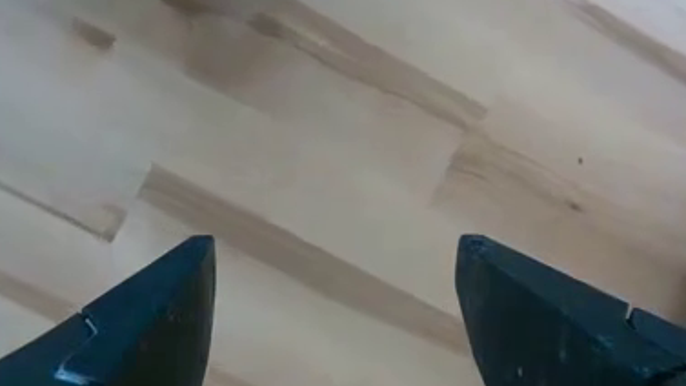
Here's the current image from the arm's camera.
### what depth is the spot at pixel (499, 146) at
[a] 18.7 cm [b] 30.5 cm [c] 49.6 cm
[b]

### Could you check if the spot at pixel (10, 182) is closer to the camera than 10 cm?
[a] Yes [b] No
[b]

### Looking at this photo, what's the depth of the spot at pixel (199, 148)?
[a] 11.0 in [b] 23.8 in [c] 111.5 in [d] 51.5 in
[a]

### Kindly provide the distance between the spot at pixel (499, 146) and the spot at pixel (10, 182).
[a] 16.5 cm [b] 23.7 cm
[b]

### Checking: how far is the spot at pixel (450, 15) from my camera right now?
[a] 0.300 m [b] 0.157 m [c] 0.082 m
[a]

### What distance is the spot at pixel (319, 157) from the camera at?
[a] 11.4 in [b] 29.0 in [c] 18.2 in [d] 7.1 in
[a]

